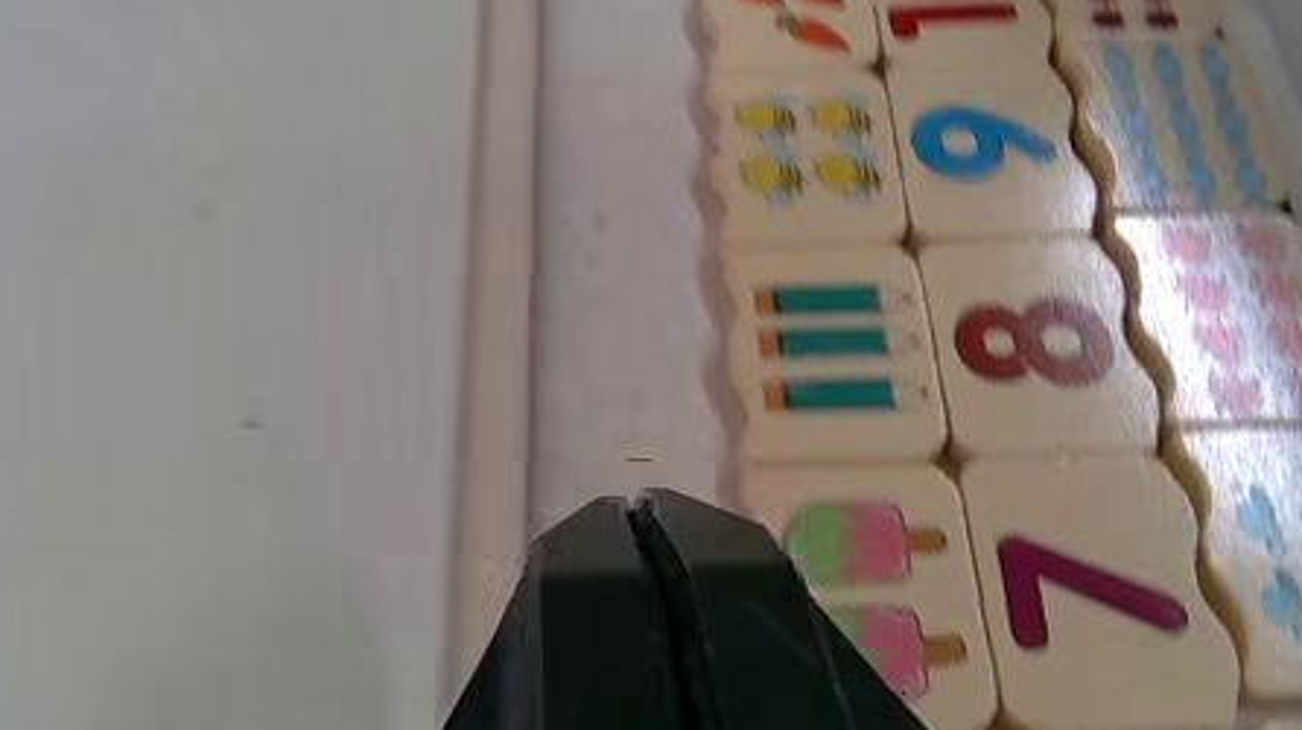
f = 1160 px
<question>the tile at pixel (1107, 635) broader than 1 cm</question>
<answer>Yes.</answer>
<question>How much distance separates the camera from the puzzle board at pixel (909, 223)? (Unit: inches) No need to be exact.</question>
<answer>Its depth is about 7 in.</answer>
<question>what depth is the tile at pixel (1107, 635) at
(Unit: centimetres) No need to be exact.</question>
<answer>That's 14 cm.</answer>
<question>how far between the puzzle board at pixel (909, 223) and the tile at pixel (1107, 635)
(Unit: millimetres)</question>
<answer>roughly 65 mm</answer>
